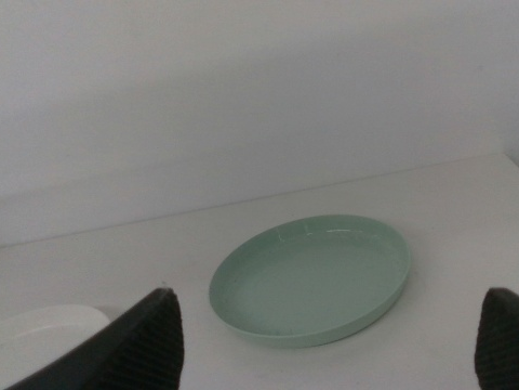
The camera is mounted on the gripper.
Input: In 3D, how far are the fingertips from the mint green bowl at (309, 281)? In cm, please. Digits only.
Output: 33.5
